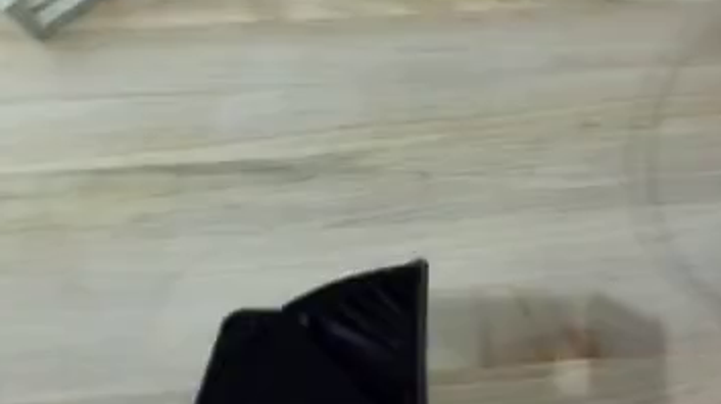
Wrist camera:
Between the spot at pixel [450, 76] and the wooden tabletop at pixel [395, 125], the distance is 0.049m.
The 3D distance between the spot at pixel [585, 266] and the spot at pixel [513, 162] comes to 0.079m.
The z-distance from the camera to the spot at pixel [585, 266] is 0.446m.
The spot at pixel [117, 272] is at a depth of 0.469m.
The spot at pixel [685, 368] has a depth from the camera of 0.426m.
